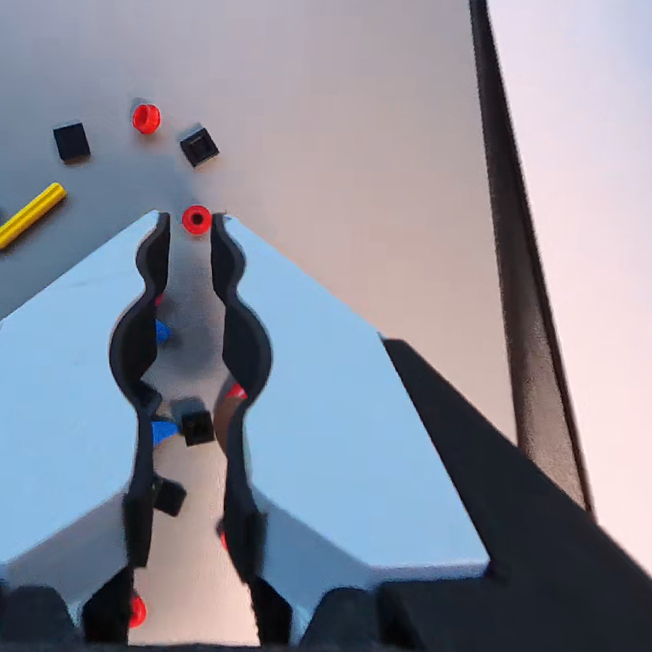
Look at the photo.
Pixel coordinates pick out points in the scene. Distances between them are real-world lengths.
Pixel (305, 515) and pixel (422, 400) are 2.6 cm apart.
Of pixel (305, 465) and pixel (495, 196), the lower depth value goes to pixel (305, 465).
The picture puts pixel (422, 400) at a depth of 8.9 cm.
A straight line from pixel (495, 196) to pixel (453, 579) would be 13.5 cm long.
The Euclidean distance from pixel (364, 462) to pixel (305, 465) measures 0.7 cm.
